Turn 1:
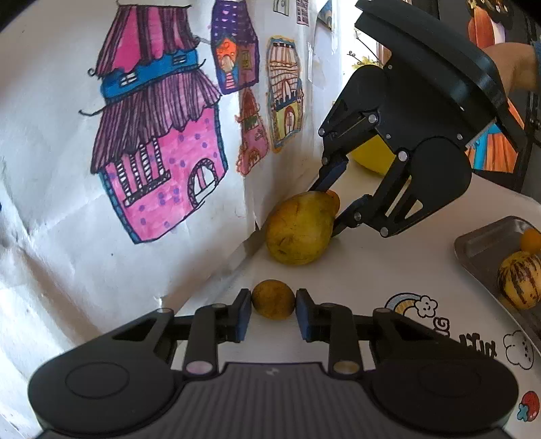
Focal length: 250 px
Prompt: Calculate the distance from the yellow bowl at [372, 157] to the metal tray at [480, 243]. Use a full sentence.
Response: Between the yellow bowl at [372, 157] and the metal tray at [480, 243], the distance is 19.3 centimetres.

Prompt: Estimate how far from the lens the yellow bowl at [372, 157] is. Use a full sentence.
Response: The yellow bowl at [372, 157] has a depth from the camera of 33.0 centimetres.

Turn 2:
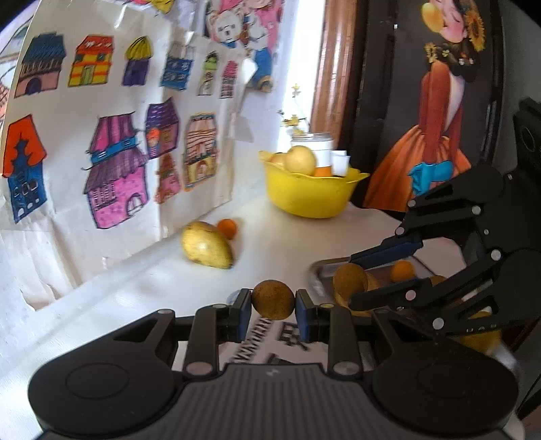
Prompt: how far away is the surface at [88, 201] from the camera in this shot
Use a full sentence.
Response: The depth at the surface at [88, 201] is 18.7 centimetres.

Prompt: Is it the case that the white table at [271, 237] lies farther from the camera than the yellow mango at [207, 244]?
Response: Yes.

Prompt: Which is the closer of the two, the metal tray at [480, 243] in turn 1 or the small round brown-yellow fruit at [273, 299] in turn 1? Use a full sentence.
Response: When the metal tray at [480, 243] in turn 1 and the small round brown-yellow fruit at [273, 299] in turn 1 are compared by distance to the camera, the closer is the small round brown-yellow fruit.

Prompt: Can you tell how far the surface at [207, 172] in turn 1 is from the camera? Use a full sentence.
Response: Looking through the camera, the surface at [207, 172] in turn 1 is about 13.2 centimetres away.

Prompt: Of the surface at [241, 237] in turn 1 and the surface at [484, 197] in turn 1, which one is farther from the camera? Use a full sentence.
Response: Between the surface at [484, 197] in turn 1 and the surface at [241, 237] in turn 1, the object deeper in the scene is the surface at [484, 197] in turn 1.

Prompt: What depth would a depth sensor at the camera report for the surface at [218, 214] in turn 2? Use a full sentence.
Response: The distance from the camera to the surface at [218, 214] in turn 2 is 42.6 centimetres.

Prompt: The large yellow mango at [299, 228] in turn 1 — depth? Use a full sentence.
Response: The photo places the large yellow mango at [299, 228] in turn 1 at a depth of 18.1 centimetres.

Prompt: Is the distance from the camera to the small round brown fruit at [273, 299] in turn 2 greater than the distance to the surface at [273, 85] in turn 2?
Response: No.

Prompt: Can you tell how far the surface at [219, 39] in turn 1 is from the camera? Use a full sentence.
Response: The photo places the surface at [219, 39] in turn 1 at a depth of 10.6 centimetres.

